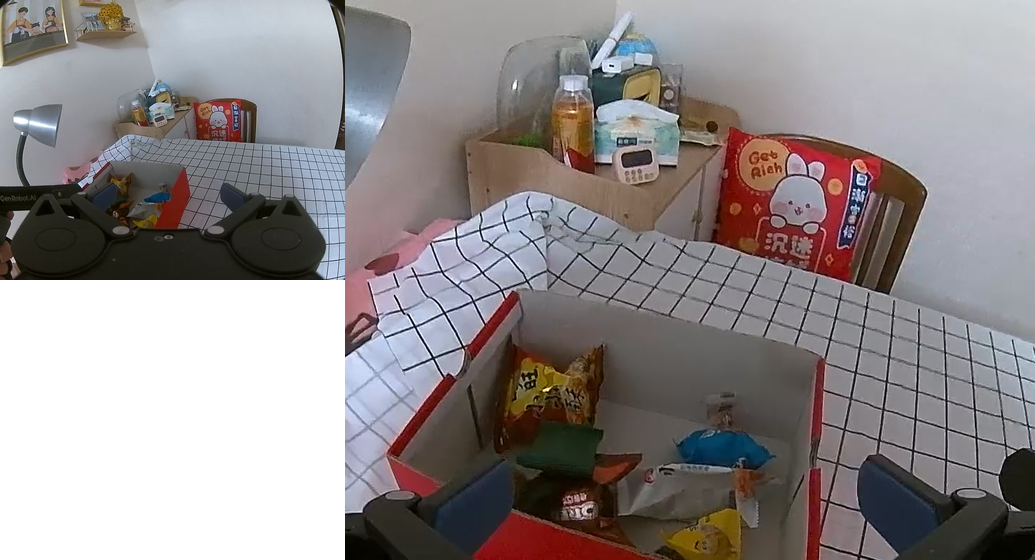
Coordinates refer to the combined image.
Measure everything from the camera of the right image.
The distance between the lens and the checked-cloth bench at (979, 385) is 576 mm.
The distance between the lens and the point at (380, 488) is 369 mm.
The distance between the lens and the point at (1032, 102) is 1012 mm.
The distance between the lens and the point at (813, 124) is 1222 mm.
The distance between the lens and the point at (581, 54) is 869 mm.
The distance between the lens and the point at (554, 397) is 417 mm.
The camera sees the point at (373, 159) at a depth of 636 mm.
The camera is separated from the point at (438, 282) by 598 mm.
